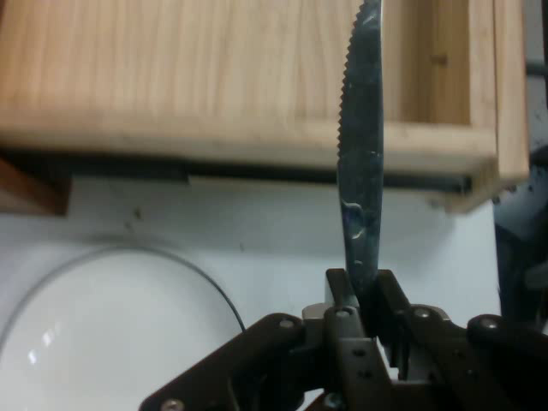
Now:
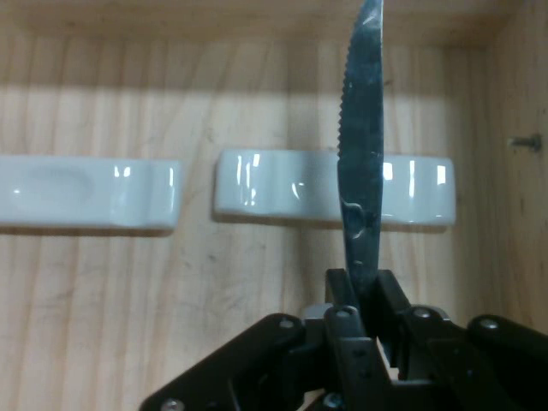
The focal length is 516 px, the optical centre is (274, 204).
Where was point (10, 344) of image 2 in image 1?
[148, 37]
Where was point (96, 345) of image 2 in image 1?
[195, 39]
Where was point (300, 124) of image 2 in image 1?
out of view
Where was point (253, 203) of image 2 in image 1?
out of view
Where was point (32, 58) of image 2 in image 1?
out of view
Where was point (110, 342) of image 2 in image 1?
[203, 38]
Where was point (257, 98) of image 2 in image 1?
out of view
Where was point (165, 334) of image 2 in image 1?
[233, 35]
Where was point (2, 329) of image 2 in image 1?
[144, 30]
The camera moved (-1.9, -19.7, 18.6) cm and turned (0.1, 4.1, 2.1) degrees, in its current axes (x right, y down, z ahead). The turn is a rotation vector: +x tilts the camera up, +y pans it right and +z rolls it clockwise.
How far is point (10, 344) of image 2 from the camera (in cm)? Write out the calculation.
In image 1: (148, 37)
Lens distortion: small
Corrected for the turn = (148, 37) rotated by (-0.1, -4.1, -2.1) degrees = (102, 40)
Parallax in y = 40 - 344 = -304 px
Pixels from centre = 40 - 204 = -164 px
Depth = (focal length · move down - pixels from centre · move ahead) / parallax = (516 · (-19.7) - (-164) · 18.6) / (-304) = (-10165.2 - (-3050.4)) / (-304) = -7114.8 / (-304) = 23.4 cm
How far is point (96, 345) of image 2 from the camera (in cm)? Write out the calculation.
In image 1: (195, 39)
Lens distortion: small
Corrected for the turn = (195, 39) rotated by (-0.1, -4.1, -2.1) degrees = (151, 41)
Parallax in y = 41 - 345 = -304 px
Pixels from centre = 41 - 204 = -163 px
Depth = (focal length · move down - pixels from centre · move ahead) / parallax = (516 · (-19.7) - (-163) · 18.6) / (-304) = (-10165.2 - (-3031.8)) / (-304) = -7133.4 / (-304) = 23.5 cm
